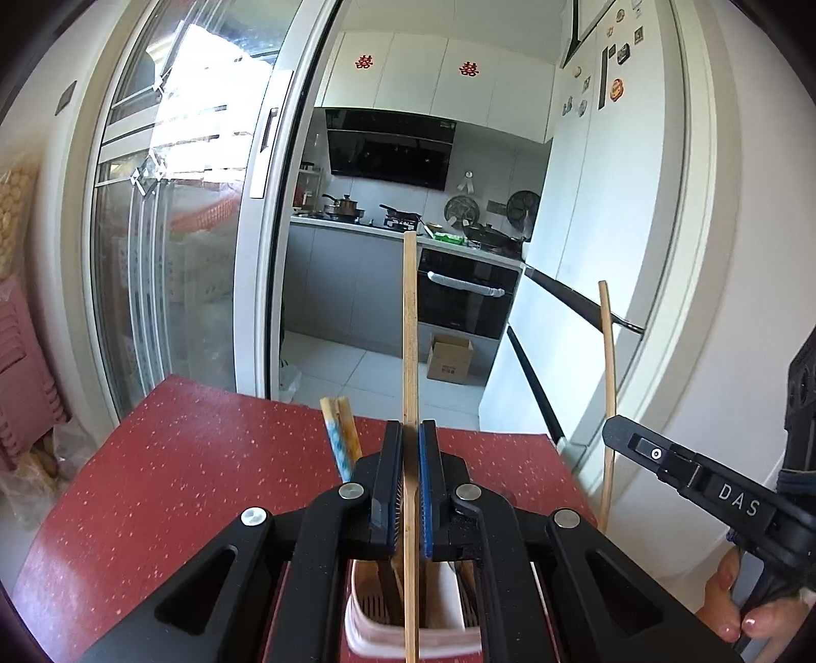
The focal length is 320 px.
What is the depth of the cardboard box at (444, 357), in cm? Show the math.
Real span: about 24.8 cm
Endpoints: (429, 355), (471, 363)
Span in pixels = sqrt((471 - 429)^2 + (363 - 355)^2) = 43 px
Distance from the camera = focal length * real span / span in pixels = 320 * 24.8 / 43 = 184.6 cm
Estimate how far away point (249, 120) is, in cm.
35.0
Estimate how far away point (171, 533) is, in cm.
22.5
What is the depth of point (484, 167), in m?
1.95
